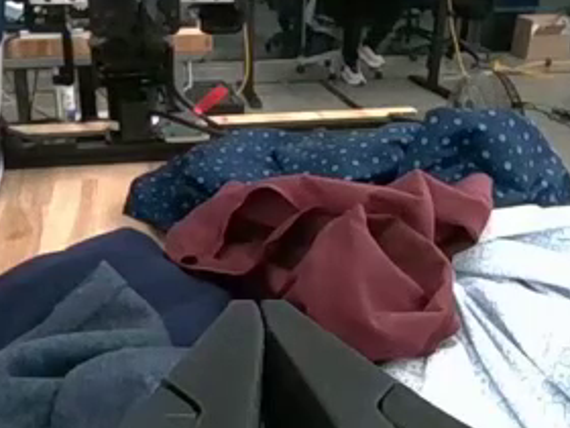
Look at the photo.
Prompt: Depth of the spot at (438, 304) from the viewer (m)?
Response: about 0.317 m

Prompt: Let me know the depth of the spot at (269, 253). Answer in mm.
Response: about 392 mm

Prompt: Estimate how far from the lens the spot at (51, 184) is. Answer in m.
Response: about 0.667 m

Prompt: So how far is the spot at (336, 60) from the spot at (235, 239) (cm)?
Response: about 443.6 cm

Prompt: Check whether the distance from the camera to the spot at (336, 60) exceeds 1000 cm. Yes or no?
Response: no

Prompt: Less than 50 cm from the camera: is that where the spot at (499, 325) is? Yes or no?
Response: yes

